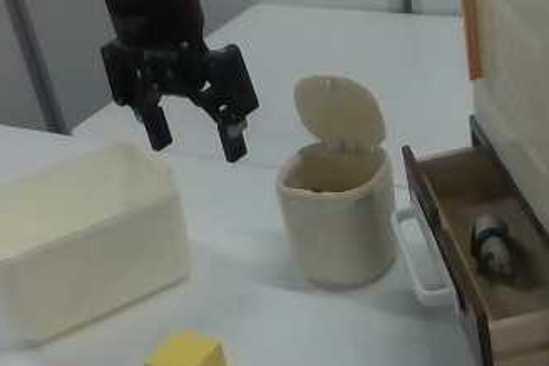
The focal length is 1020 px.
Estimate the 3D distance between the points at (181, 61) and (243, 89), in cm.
5.7
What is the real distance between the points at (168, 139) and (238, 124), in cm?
10.4
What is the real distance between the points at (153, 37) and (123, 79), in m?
0.099
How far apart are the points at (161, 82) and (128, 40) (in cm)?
5.7
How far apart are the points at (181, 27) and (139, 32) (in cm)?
3.4
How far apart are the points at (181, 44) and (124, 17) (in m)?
0.051
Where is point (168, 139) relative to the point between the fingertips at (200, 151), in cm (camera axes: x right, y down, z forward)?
-3.4, -1.3, 2.6
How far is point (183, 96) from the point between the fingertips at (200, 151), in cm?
6.2
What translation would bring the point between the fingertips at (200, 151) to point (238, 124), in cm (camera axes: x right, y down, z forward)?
4.1, -1.9, -4.6
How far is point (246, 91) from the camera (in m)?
0.857
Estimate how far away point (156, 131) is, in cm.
93.5
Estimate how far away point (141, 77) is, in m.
0.883
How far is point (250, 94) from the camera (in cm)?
85.8
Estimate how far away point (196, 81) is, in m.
0.861
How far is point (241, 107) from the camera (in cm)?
85.4
